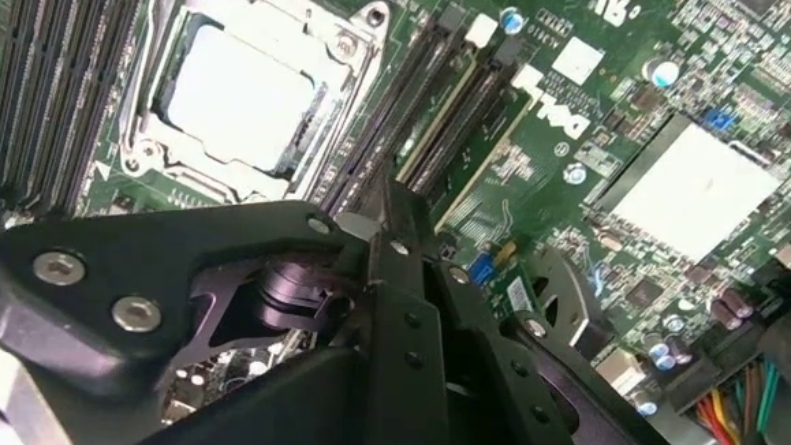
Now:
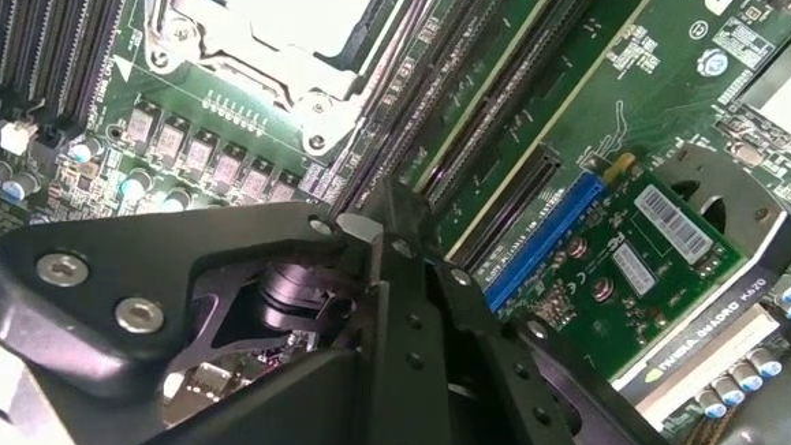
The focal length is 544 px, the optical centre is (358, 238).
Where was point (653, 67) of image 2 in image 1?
[529, 176]
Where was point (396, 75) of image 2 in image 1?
[323, 180]
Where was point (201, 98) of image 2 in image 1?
[167, 195]
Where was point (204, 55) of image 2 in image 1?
[167, 164]
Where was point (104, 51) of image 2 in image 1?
[88, 158]
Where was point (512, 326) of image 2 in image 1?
on the gripper
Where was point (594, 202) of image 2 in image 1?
[485, 282]
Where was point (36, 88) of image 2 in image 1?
[33, 185]
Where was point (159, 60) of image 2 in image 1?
[132, 165]
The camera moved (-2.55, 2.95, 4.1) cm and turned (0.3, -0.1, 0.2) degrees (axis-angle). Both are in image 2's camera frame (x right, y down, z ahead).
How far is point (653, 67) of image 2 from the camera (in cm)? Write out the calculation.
Match in image 1: (529, 176)
Lens distortion: small
Without the rotation = (529, 176) rotated by (-0.3, 0.1, -0.2) degrees = (530, 178)
Disparity in x = 530 − 653 = -123 px
Pixels from centre = 530 − 358 = 172 px
Depth = (focal length × move right − pixels from centre × move ahead) / disparity = (544 × (-2.55) − 172 × 4.1) / (-123) = (-1387.2 − 705.2) / (-123) = -2092.4 / (-123) = 17.0 cm
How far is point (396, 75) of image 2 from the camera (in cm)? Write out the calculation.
Match in image 1: (323, 180)
Lens distortion: small
Without the rotation = (323, 180) rotated by (-0.3, 0.1, -0.2) degrees = (324, 183)
Disparity in y = 183 − 75 = 108 px
Pixels from centre = 183 − 238 = -55 px
Depth = (focal length × move down − pixels from centre × move ahead) / disparity = (544 × 2.95 − (-55) × 4.1) / 108 = (1604.8 − (-225.5)) / 108 = 1830.3 / 108 = 16.9 cm
